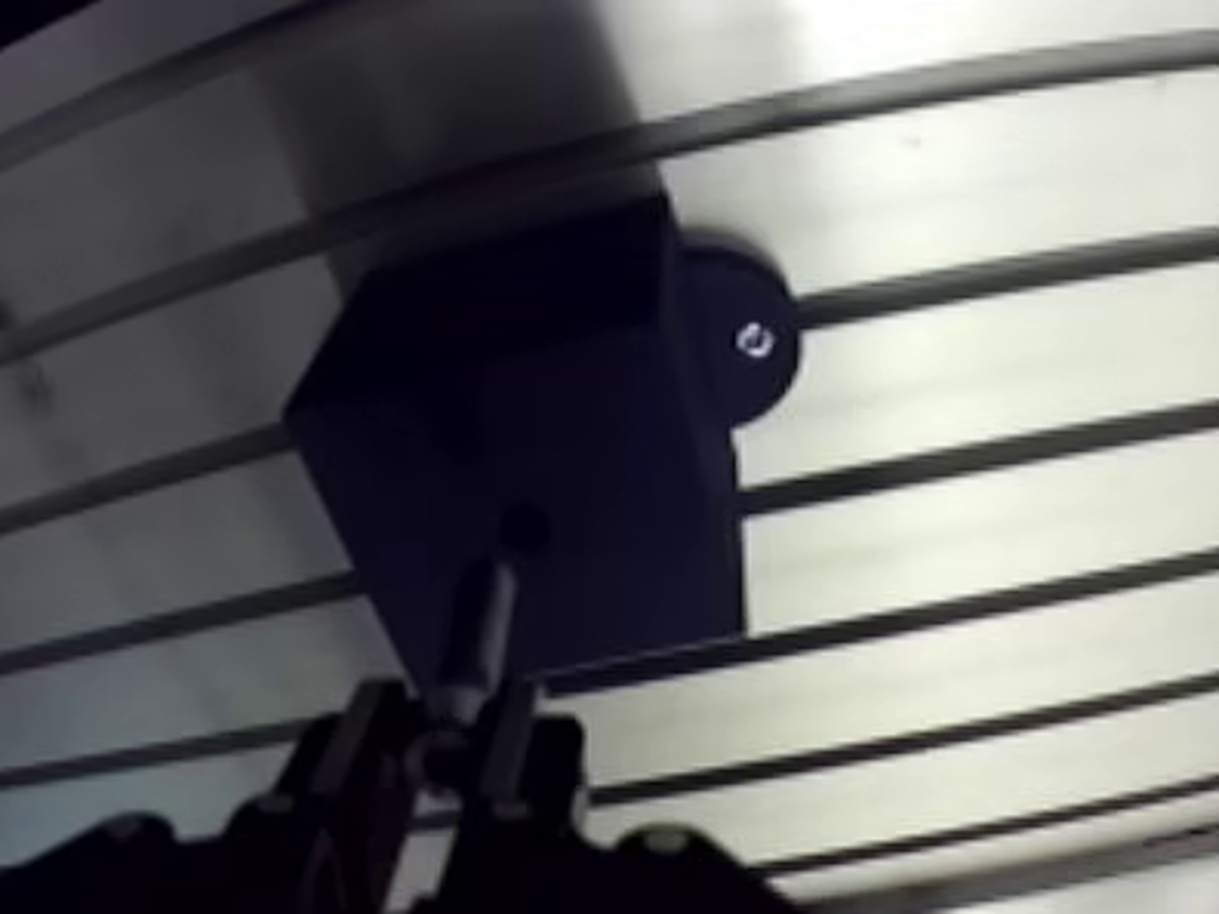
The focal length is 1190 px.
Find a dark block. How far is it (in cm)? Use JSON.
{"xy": [506, 423], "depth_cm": 21.4}
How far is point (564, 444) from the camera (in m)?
0.22
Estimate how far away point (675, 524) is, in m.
0.23
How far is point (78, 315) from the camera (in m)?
0.28
